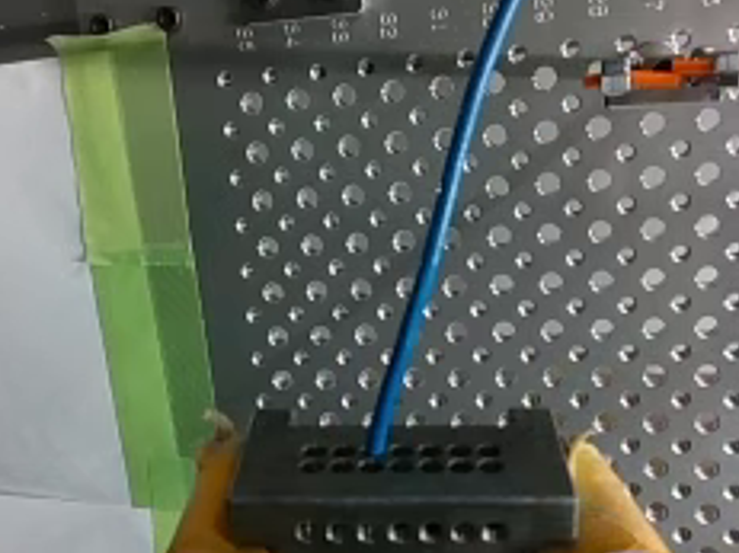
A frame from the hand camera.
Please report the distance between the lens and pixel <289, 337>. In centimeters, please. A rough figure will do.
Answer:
42
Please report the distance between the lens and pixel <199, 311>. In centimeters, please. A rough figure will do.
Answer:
43
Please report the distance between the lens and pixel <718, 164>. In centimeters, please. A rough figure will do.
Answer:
37
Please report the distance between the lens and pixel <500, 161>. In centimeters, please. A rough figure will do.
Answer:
39
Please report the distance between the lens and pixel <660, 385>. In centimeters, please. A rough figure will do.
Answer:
39
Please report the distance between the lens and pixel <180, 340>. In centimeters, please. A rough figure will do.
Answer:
44
